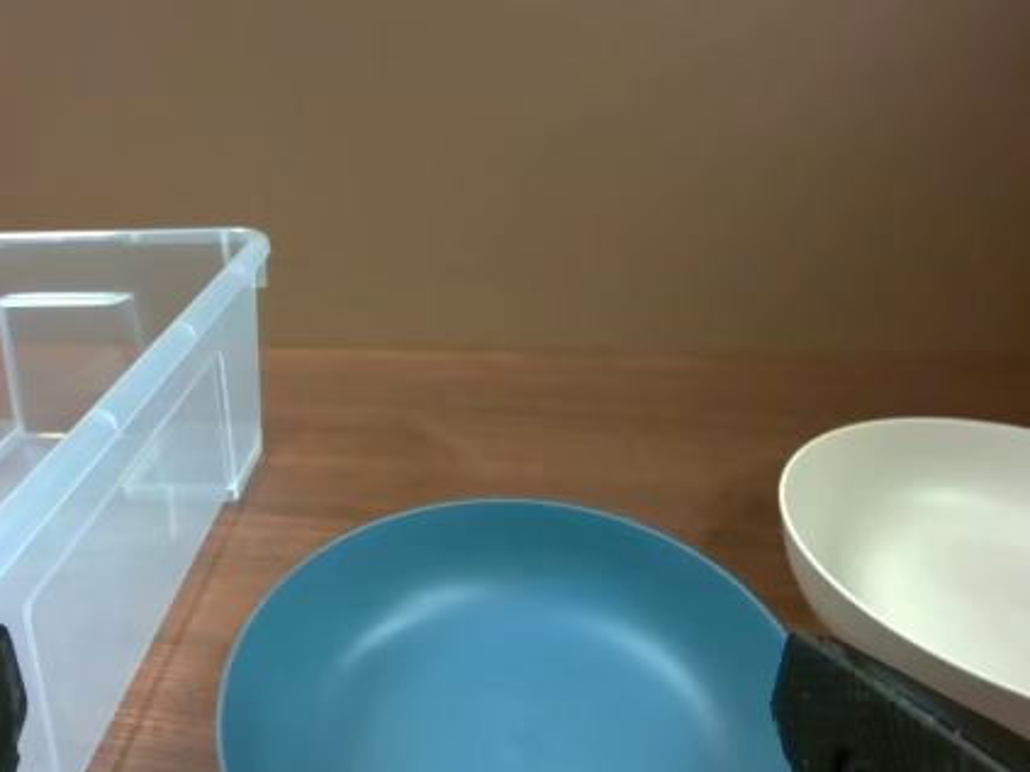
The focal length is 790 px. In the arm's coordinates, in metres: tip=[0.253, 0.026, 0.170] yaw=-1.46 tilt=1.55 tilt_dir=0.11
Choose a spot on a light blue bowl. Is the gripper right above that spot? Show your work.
Light blue bowl: pixel (505, 663)
Spot straight below the gripper: below the image
Offset right in the image ≈ 0.029 m
Offset up in the image ≈ 0.175 m
Image right, in the arm's axes = (cos(yaw), sin(yaw)) = (cos(-1.46), sin(-1.46)) = (0.111, -0.994)
Image up, in the arm's axes = (-sin(yaw), cos(yaw)) = (0.994, 0.111)
Move = offset right × image right + offset up × image up = 0.029 × (0.111, -0.994) + 0.175 × (0.994, 0.111) = (0.177, -0.009) m
Target = tip + move = (0.253, 0.026) + (0.177, -0.009) = (0.430, 0.017) m
Length of the move = √(0.177² + (-0.009)²) = 0.177 m
Lined up (within 0.02 m)? 0.177 ≥ 0.02, so no
